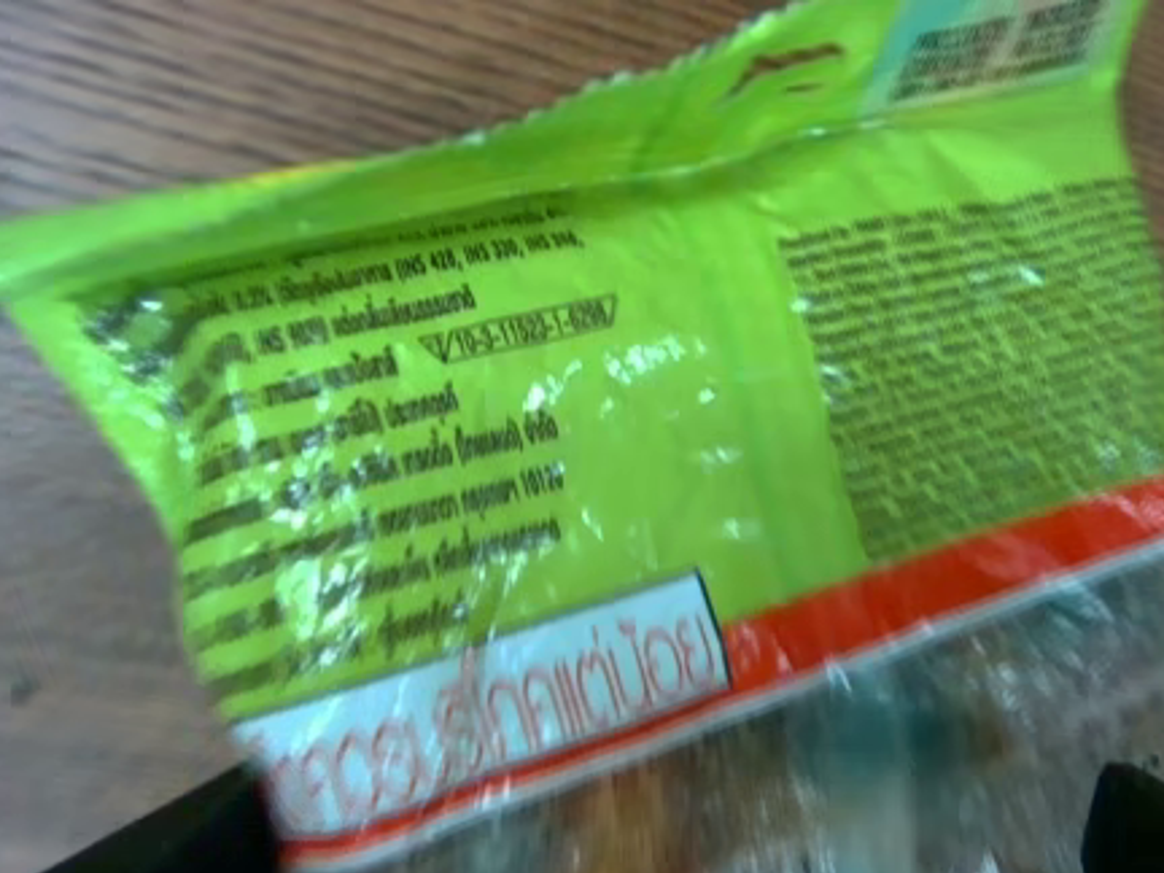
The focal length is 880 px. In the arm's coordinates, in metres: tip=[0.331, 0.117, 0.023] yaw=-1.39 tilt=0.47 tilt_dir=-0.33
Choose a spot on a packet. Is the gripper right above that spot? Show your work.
Packet: pixel (494, 459)
Going straight down, the gripper lands at: (634, 712)
Offset right in the image ~ -0.021 m
Offset up in the image ~ 0.037 m
Image right, in the arm's axes = (cos(yaw), sin(yaw)) = (cos(-1.39), sin(-1.39)) = (0.180, -0.984)
Image up, in the arm's axes = (-sin(yaw), cos(yaw)) = (0.984, 0.180)
Move = offset right * image right + offset up * image up = -0.021 * (0.180, -0.984) + 0.037 * (0.984, 0.180) = (0.033, 0.027) m
New position = tip + move = (0.331, 0.117) + (0.033, 0.027) = (0.364, 0.144) m
Distance to move = sqrt(0.033**2 + 0.027**2) = 0.043 m
Lined up (within 0.02 m)? 0.043 >= 0.02, so no
